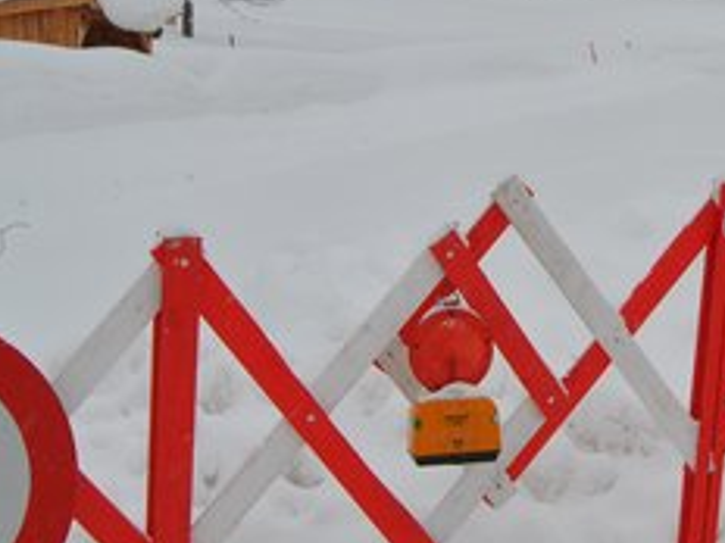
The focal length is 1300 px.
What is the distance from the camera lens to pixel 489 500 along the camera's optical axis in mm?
4019

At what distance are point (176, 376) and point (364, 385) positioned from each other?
7.28 feet

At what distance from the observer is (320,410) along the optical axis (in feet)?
11.5

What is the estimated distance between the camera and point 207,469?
15.9 ft

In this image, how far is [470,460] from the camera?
11.9 feet

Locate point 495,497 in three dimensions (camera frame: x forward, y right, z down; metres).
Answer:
(3.95, 0.40, 0.68)

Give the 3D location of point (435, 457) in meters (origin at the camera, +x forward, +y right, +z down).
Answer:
(3.61, 0.21, 0.50)

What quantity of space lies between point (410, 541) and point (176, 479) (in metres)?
0.81

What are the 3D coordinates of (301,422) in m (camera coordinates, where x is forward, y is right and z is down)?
(3.48, -0.15, 0.39)

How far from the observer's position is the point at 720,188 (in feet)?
11.9

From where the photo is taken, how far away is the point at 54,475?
3179 millimetres

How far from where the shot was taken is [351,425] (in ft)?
17.1

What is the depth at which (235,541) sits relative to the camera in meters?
4.28

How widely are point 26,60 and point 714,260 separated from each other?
1398 cm

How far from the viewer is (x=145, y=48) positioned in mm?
22298
